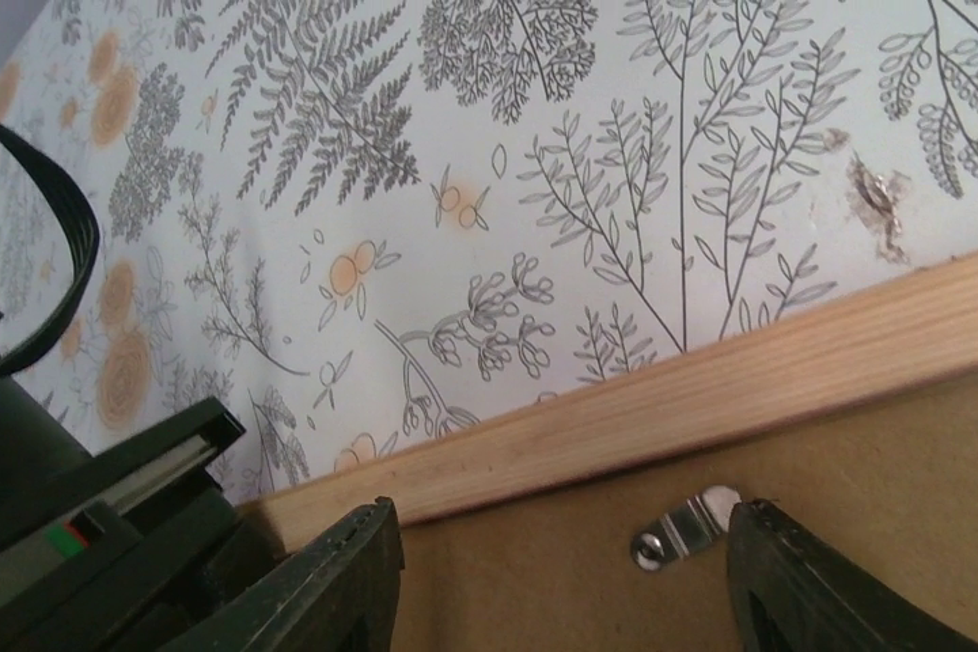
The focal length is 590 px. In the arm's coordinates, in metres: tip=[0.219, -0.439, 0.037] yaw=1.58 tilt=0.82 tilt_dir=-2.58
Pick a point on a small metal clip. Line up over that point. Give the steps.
Small metal clip: pixel (679, 535)
Where the gripper would land: (622, 524)
Offset right in the picture ≈ 0.012 m
Offset up in the picture ≈ -0.001 m
Picture right, in the arm's axes = (cos(yaw), sin(yaw)) = (cos(1.58), sin(1.58)) = (-0.009, 1.000)
Picture up, in the arm's axes = (-sin(yaw), cos(yaw)) = (-1.000, -0.009)
Move = offset right * picture right + offset up * picture up = 0.012 * (-0.009, 1.000) + (-0.001) * (-1.000, -0.009) = (0.001, 0.012) m
New position = tip + move = (0.219, -0.439) + (0.001, 0.012) = (0.220, -0.427) m
Length of the move = sqrt(0.001^2 + 0.012^2) = 0.012 m
Lined up before moving (within 0.02 m)? 0.012 < 0.02, so yes
